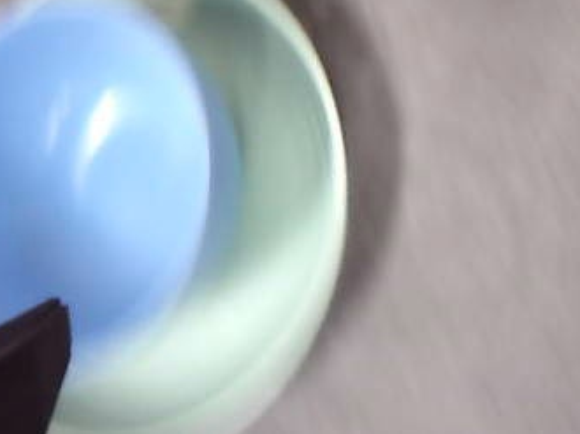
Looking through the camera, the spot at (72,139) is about 0.336m away.
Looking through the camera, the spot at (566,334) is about 0.259m away.
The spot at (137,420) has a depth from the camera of 0.327m.
